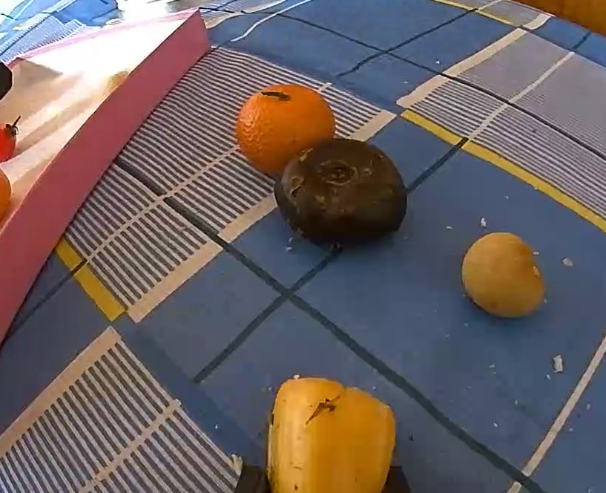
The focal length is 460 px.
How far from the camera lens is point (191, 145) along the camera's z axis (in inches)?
8.57

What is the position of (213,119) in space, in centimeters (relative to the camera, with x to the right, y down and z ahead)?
(-4.6, -6.8, 23.1)

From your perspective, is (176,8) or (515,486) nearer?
(515,486)

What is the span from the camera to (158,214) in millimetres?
189

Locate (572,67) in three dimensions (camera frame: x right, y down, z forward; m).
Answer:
(0.166, -0.126, 0.241)

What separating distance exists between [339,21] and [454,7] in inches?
3.71

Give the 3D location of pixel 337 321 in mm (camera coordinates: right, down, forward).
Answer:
(11, 24, 148)

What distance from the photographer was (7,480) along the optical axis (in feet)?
0.393

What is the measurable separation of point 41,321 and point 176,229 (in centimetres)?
6.7

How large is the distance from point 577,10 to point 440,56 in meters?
0.185

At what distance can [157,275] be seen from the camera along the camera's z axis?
0.553 ft

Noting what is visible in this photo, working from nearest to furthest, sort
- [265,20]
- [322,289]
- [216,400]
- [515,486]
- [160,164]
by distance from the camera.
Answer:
[515,486] < [216,400] < [322,289] < [160,164] < [265,20]

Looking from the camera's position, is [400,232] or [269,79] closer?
[400,232]

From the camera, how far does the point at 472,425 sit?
0.392 feet

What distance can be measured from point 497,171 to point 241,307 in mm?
122

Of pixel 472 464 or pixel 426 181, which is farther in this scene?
pixel 426 181

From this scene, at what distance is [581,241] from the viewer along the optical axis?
157 mm

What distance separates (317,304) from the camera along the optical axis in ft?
0.499

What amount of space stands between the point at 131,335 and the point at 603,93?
280 millimetres

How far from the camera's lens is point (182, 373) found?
14.1 centimetres

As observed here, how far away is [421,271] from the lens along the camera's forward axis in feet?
0.513

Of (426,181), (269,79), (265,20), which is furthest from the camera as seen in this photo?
(265,20)

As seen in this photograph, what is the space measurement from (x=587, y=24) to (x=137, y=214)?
377mm
